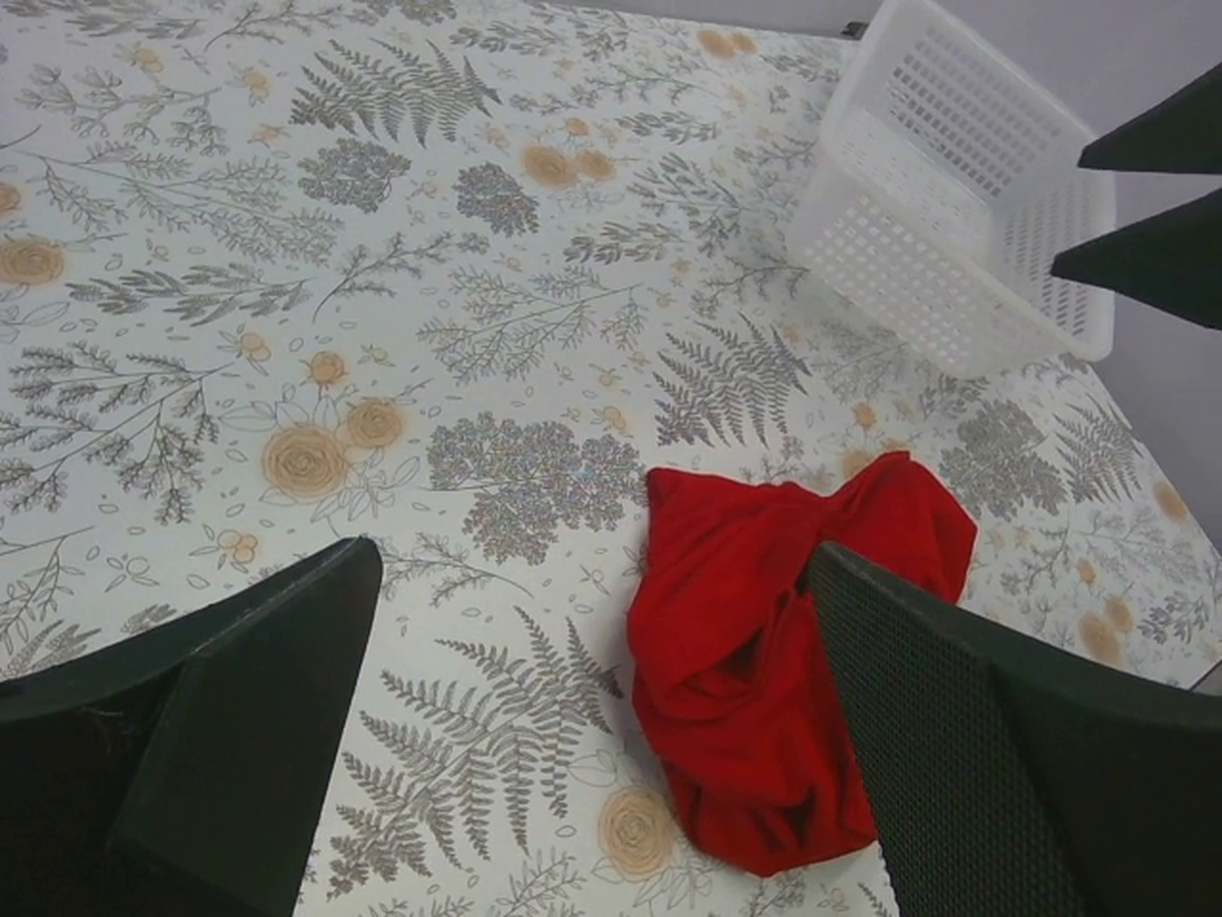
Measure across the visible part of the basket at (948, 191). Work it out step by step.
Physical size: about 26.4 cm
Opposite edges: (829, 105), (1111, 314)
Apparent size = sqrt((1111 - 829)^2 + (314 - 105)^2) = 351 px
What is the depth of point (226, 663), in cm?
9.1
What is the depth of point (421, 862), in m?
0.309
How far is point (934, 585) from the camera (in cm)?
36.7
